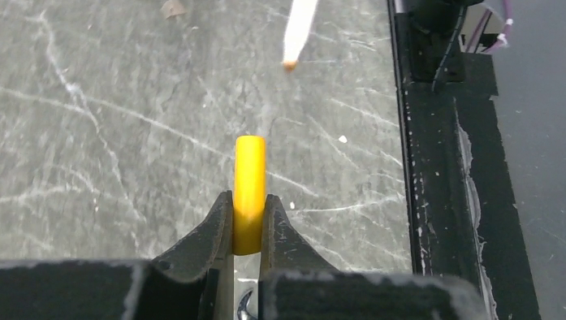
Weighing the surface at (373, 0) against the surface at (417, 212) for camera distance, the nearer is the surface at (417, 212).
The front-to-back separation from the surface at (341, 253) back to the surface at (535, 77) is 9cm.
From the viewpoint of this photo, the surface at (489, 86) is 47cm away.
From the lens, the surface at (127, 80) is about 46cm away.
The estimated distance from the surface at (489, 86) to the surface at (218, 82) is 36cm.
